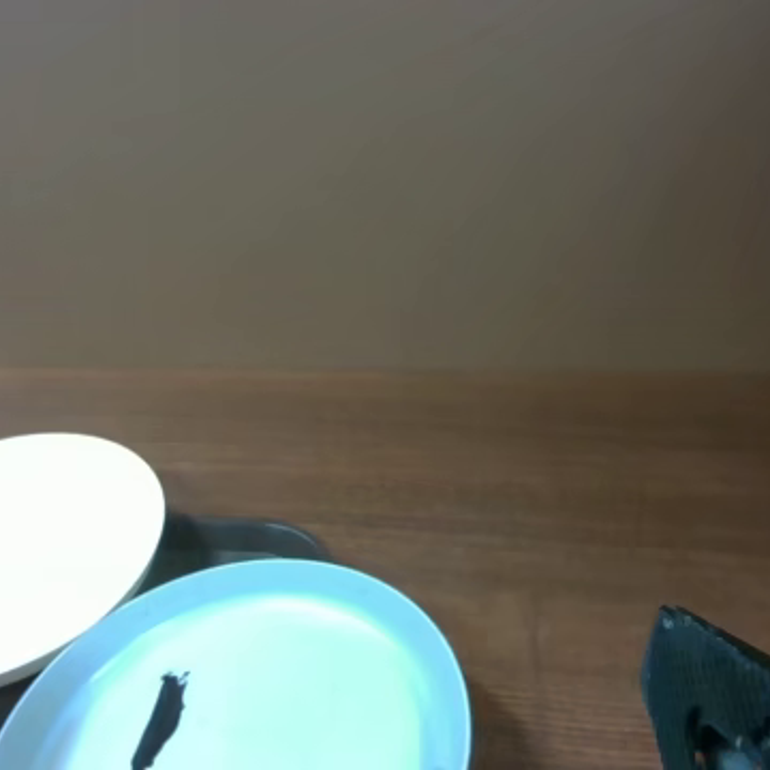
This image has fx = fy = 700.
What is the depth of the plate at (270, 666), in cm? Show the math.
Real size ≈ 17.5 cm
Edges: (52, 665), (456, 665)
Apparent size = 456 - 52 = 404 px
Depth = focal length * real size / apparent size = 700 * 17.5 / 404 = 30.3 cm
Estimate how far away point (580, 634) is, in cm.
33.5
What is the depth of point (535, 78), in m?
0.499
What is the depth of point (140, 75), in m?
0.541
